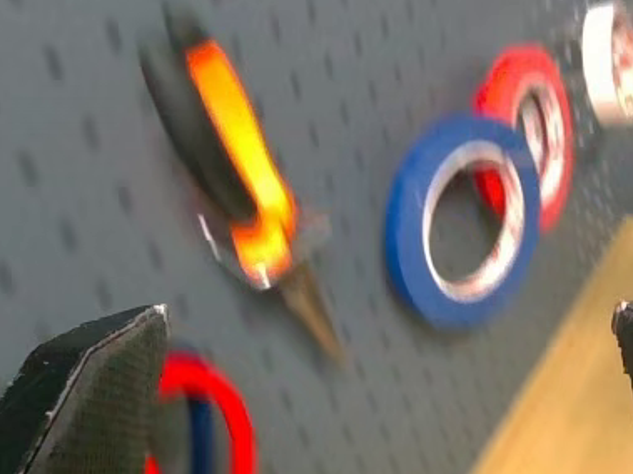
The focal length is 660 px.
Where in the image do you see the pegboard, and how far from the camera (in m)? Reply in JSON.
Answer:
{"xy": [0, 19], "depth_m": 0.195}

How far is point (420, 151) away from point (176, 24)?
5.72 inches

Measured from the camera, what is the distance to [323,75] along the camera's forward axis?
11.57 inches

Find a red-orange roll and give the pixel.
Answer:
[526, 126]

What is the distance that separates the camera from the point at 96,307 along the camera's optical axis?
0.22 m

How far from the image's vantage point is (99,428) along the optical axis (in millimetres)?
77

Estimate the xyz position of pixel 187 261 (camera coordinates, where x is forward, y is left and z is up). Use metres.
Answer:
(0.243, 0.047, -0.009)

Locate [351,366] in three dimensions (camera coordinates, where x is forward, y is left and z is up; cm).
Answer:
(32.6, -1.7, -6.5)

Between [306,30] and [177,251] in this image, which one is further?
[306,30]

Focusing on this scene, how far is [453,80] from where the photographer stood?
369 millimetres

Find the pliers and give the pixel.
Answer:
(234, 166)

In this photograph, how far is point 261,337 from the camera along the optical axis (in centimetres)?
27.3

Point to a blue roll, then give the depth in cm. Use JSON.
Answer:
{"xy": [463, 219], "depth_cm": 37.7}

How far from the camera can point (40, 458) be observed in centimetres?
6.4

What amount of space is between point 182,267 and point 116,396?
0.530 ft

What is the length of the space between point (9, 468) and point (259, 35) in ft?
0.75

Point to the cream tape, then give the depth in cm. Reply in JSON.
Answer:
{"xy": [610, 62], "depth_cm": 48.3}

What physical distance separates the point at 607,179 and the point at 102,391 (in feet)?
1.91

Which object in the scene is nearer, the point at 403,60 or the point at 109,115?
the point at 109,115

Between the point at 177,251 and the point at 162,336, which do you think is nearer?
the point at 162,336

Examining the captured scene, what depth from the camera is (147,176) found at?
0.756 feet

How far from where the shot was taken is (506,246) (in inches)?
15.74
